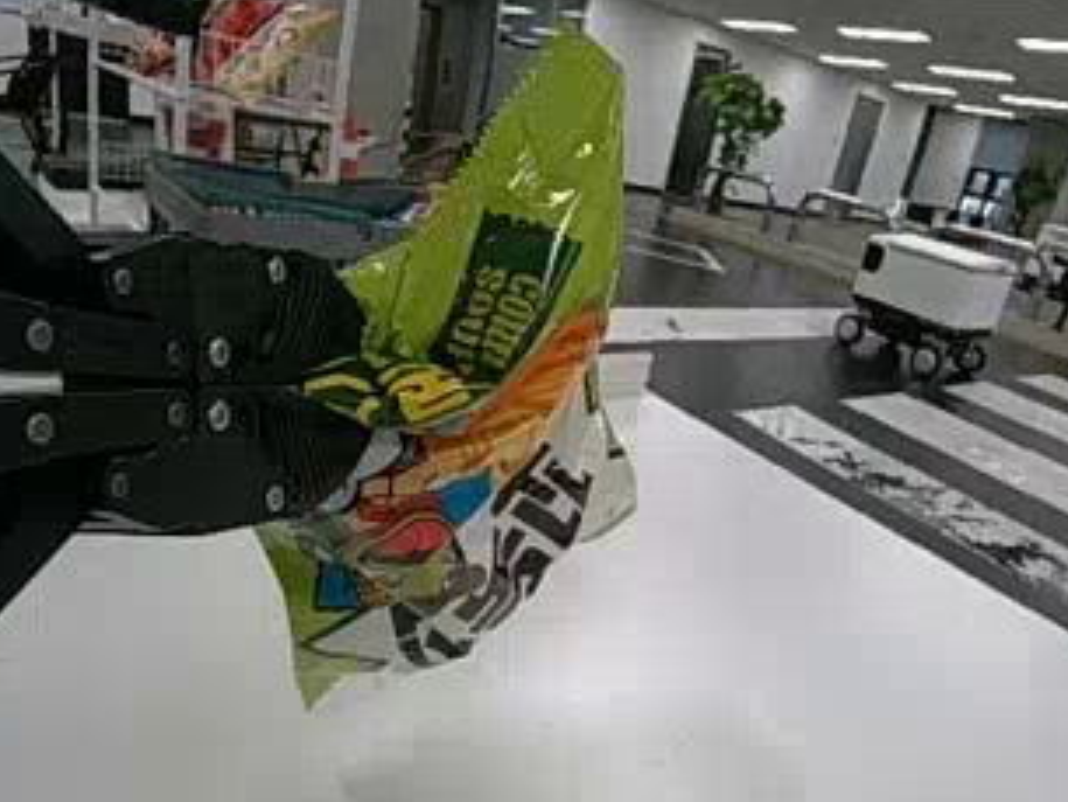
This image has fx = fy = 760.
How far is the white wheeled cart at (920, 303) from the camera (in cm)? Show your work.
True span ≈ 78.3 cm
Edge pixels: (857, 281), (992, 330)
Span in pixels = √((992 − 857)² + (330 − 281)²) = 144 px
Distance = focal length × true span ÷ span in pixels = 760 × 78.3 ÷ 144 = 413.2 cm
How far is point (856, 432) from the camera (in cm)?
315.7
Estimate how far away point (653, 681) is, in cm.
39.9
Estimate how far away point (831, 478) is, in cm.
266.9
